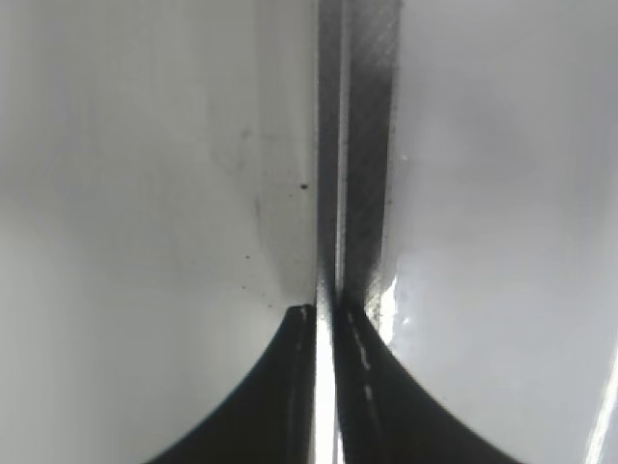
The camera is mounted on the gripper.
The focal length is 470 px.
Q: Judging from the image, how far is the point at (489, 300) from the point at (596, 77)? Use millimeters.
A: about 54 millimeters
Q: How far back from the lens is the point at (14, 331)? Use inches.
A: about 4.7 inches
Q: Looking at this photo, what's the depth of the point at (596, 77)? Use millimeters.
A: about 97 millimeters
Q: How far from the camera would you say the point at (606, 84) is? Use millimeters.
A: about 97 millimeters
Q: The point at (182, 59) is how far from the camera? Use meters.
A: about 0.097 meters
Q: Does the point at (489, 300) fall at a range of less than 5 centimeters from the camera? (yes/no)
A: no
